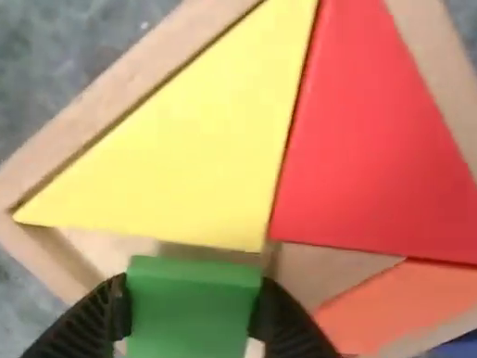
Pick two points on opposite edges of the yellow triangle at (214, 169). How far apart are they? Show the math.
Real span ≈ 4.9 cm
Edge pixels: (152, 95), (266, 229)
Span in pixels = √((266 − 152)² + (229 − 95)²) = 176 px
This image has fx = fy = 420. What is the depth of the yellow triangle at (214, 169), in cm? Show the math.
Depth = focal length × real span ÷ span in pixels = 420 × 4.9 ÷ 176 = 11.7 cm
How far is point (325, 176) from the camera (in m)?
0.11
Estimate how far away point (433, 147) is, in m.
0.11
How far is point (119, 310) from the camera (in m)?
0.11
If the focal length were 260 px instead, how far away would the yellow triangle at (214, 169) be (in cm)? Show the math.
Depth = focal length × real span ÷ span in pixels = 260 × 4.9 ÷ 176 = 7.2 cm
